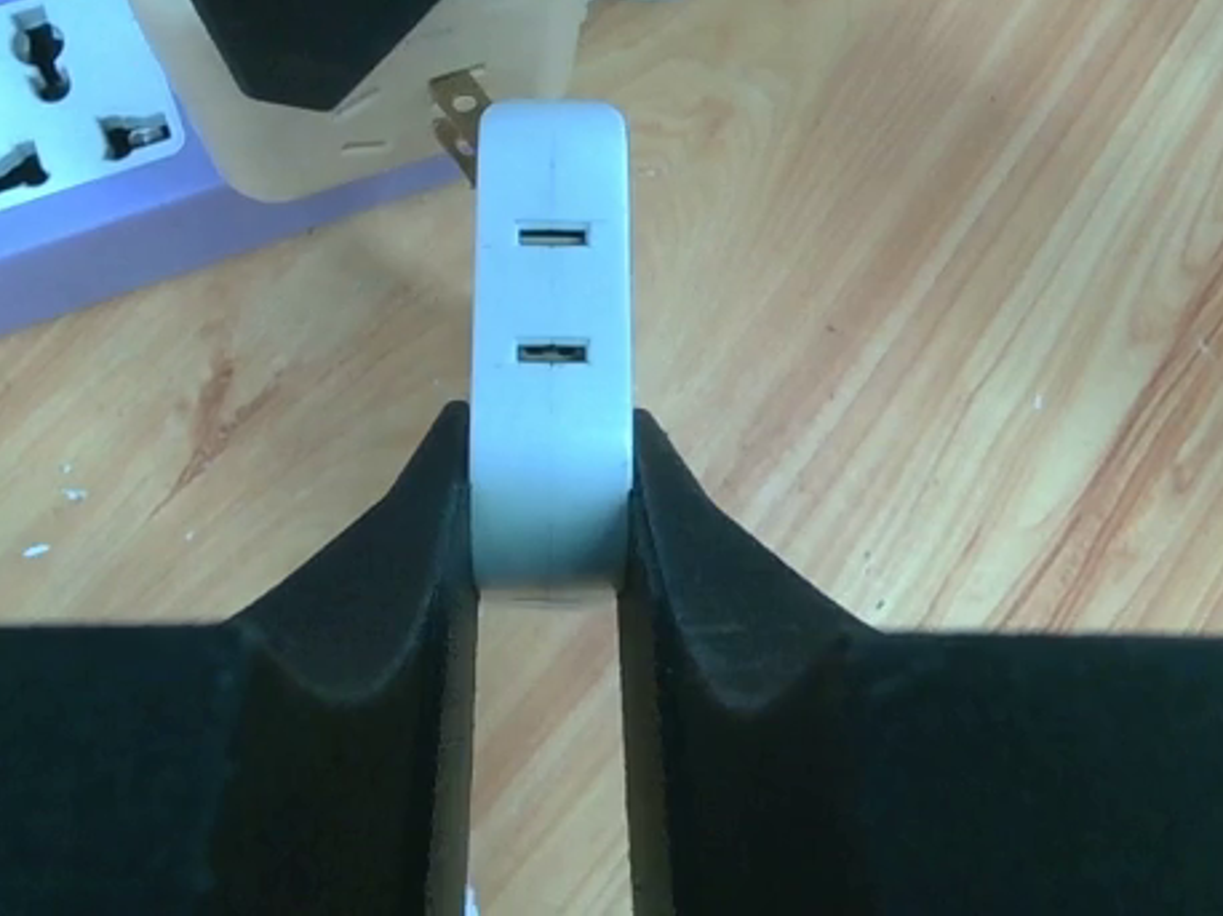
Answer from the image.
Input: Would you mind estimating how wide the white plug is? In centimeters, please.
Output: about 1.6 cm
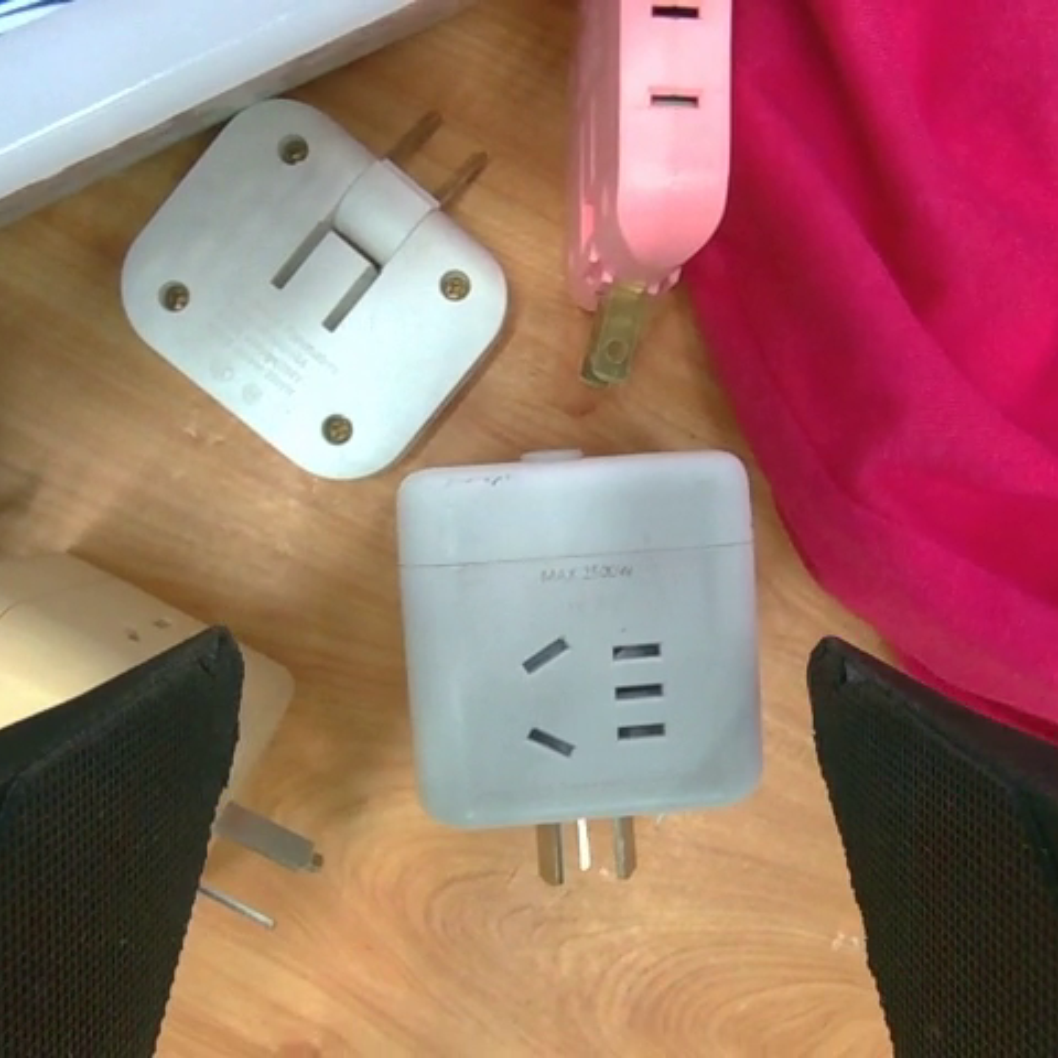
Input: Would you mind estimating how wide the white flat adapter is? In centimeters, please.
Output: about 6.5 cm
